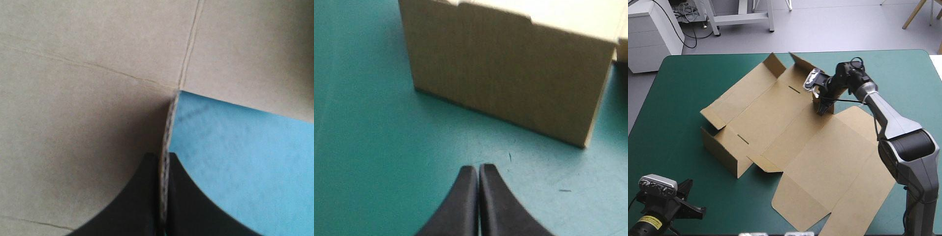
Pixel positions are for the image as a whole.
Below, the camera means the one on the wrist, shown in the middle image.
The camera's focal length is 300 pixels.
So how far away from us is point (423,64) in this picture? Give it in millimetres. Maybe 288 mm.
Could you estimate how far the upright box wall at (506,80) is from the camera? Give it in millimetres. 255 mm, roughly.
What distance separates the upright box wall at (506,80) from point (615,210)? Give it in millimetres. Around 130 mm, point to point.
At what distance from the camera does point (317,5) appear? Give it in millimetres. The camera is 424 mm from point (317,5).
